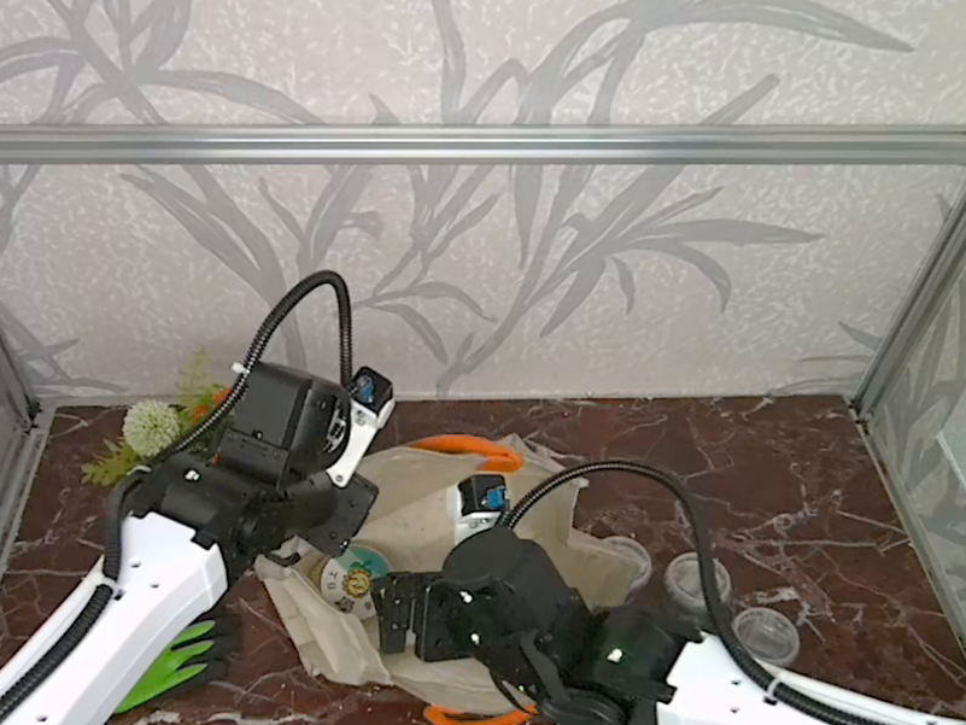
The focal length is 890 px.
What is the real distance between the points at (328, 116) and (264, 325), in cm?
44.6
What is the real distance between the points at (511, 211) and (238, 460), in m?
0.588
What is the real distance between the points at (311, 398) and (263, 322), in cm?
6.3
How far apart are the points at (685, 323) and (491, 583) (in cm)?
74.4
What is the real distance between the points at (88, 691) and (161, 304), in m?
0.771
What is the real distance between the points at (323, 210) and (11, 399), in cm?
52.3
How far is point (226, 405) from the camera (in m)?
0.616
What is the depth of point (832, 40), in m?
0.905
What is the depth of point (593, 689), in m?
0.549
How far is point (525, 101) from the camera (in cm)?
95.4
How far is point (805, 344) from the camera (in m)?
1.212
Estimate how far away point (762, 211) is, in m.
1.061
